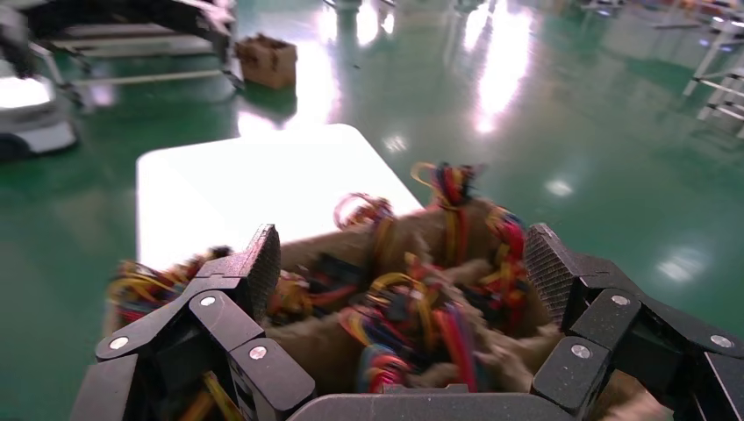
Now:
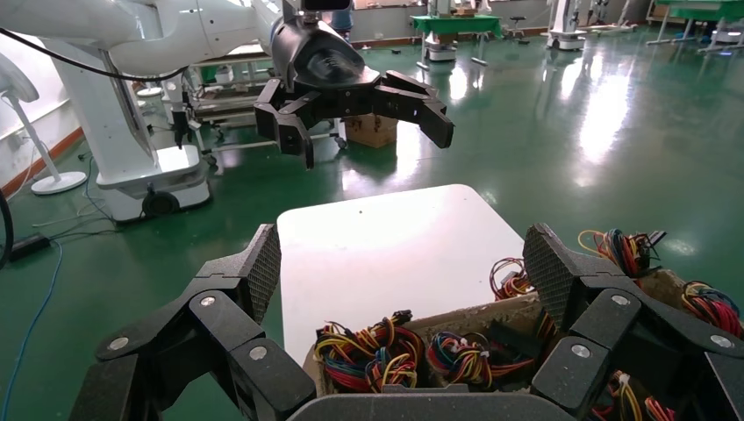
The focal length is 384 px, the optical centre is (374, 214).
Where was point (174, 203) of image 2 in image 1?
[22, 147]
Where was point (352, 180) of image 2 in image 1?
[248, 121]
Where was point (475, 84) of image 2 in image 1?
[384, 25]
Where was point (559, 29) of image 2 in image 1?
out of view
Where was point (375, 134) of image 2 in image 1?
[272, 73]
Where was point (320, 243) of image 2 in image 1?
[187, 186]
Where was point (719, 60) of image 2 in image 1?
[599, 19]
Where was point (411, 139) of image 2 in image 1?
[314, 80]
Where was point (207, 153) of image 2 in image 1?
[67, 88]
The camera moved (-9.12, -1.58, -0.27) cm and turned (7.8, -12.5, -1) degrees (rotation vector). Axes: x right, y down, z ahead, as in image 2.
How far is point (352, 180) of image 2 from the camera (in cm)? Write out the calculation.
In image 1: (248, 121)
Lens distortion: small
Without the rotation = (248, 121) rotated by (-7.8, 12.5, 1) degrees = (339, 177)
Disparity in x = 339 - 352 = -13 px
Pixels from centre = 339 - 374 = -35 px
Depth = (focal length × move right - pixels from centre × move ahead) / disparity = (384 × (-9.12) - (-35) × (-0.27)) / (-13) = (-3502.08 - 9.45) / (-13) = -3511.53 / (-13) = 270.1 cm
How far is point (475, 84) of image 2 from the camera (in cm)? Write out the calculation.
In image 1: (384, 25)
Lens distortion: small
Without the rotation = (384, 25) rotated by (-7.8, 12.5, 1) degrees = (470, 83)
Disparity in x = 470 - 475 = -5 px, too small to triangulate
Estimated depth ≈ 459.4 cm
